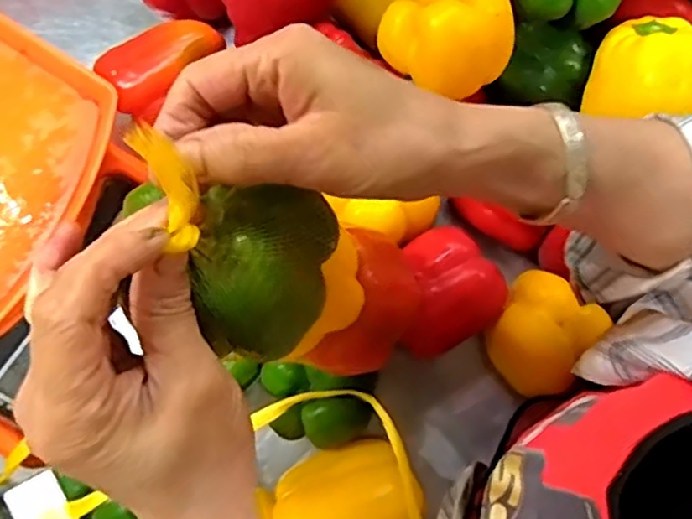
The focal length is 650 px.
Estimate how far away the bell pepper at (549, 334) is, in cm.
48.2
